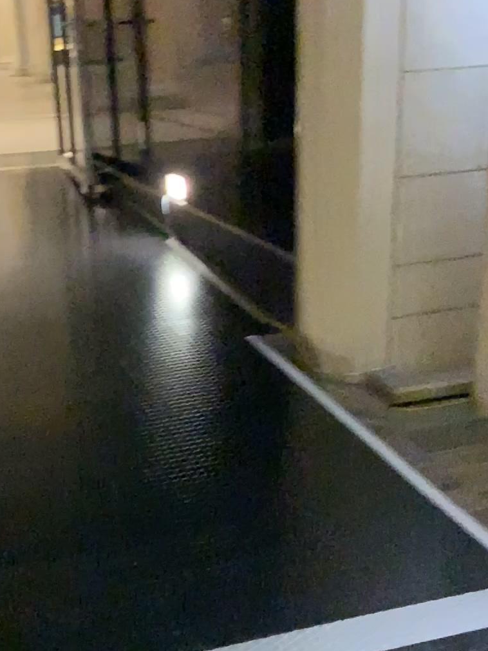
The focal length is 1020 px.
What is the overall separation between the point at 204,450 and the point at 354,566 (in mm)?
812

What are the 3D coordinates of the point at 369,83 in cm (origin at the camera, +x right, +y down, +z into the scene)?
(48, -94, 413)

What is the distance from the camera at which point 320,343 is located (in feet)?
14.8

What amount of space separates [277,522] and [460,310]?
1817 millimetres

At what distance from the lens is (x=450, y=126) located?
4.31 meters

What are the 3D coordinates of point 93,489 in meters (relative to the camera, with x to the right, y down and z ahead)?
(-0.48, 0.52, 3.24)

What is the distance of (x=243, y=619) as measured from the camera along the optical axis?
262 cm

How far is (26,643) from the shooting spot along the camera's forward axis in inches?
98.6

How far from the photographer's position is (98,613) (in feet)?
8.64

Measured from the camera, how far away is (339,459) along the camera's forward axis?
11.2 ft

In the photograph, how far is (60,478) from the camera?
331cm

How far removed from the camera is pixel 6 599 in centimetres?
269

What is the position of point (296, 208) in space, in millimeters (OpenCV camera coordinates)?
(224, -500, 4499)

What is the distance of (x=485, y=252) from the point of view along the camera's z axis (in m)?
4.42
